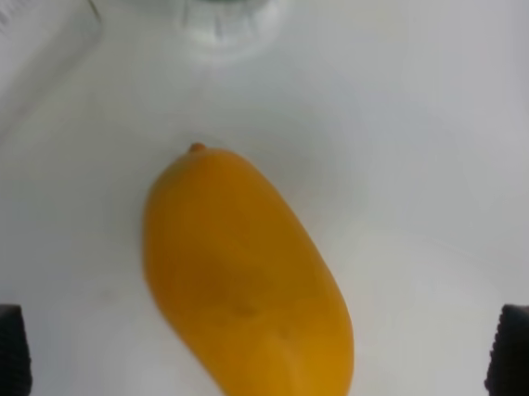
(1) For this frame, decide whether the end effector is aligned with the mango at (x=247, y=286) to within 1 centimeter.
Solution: no
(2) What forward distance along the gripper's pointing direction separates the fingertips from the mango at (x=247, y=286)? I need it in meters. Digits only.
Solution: 0.074
